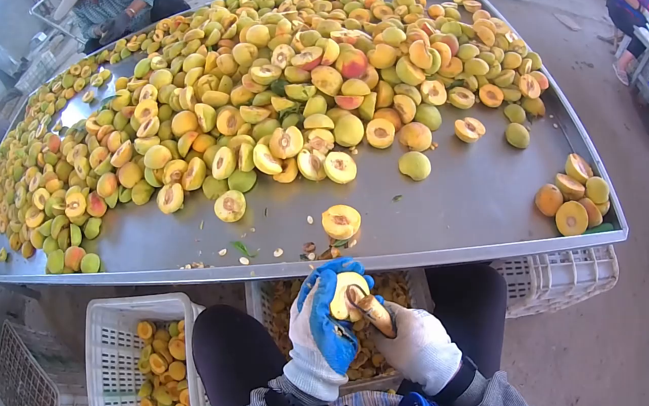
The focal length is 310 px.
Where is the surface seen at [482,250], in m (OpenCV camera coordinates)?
(0.230, 0.064, 0.412)

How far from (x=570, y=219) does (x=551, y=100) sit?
0.371 metres

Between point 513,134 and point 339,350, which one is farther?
point 513,134

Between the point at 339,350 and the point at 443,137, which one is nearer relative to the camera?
the point at 339,350

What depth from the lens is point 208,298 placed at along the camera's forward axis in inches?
34.34

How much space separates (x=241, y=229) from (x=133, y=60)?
1.035 meters

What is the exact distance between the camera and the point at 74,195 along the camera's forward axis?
56.3 centimetres

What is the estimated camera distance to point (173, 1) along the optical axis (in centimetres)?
117.7

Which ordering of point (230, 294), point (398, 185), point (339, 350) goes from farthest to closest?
point (230, 294) > point (398, 185) > point (339, 350)

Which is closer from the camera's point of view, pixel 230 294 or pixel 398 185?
pixel 398 185

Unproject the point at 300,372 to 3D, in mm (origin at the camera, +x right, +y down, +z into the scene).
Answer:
(-25, 167, 279)

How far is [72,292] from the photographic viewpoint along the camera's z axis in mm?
951

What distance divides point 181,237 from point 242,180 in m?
0.161

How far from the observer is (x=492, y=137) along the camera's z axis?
599mm

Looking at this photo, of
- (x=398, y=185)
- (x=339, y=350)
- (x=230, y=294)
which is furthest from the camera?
(x=230, y=294)

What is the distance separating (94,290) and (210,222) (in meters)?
0.813

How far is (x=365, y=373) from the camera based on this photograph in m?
0.607

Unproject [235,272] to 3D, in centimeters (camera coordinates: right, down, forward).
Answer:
(-13.4, 10.2, 44.7)

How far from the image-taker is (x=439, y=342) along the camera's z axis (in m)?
0.312

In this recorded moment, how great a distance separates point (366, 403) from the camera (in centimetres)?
36.9

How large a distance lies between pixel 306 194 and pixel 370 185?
0.115 metres

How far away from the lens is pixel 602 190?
17.12 inches

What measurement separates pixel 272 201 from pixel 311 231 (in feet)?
0.350
